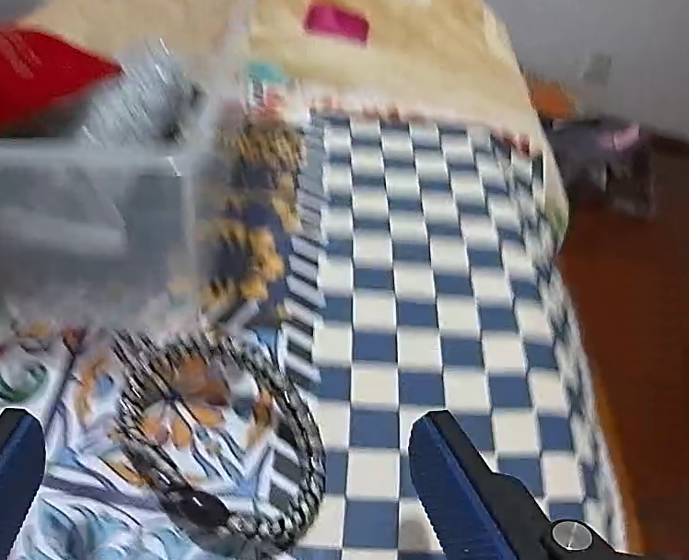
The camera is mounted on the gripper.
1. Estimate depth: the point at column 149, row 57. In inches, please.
Approximately 7.2in
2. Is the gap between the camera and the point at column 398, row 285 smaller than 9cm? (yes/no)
No
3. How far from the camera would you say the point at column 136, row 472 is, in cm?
Approximately 14.4cm
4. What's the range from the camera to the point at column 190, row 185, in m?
Approximately 0.130m
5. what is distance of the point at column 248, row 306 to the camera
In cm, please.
Approximately 19.2cm
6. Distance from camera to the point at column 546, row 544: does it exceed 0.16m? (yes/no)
No
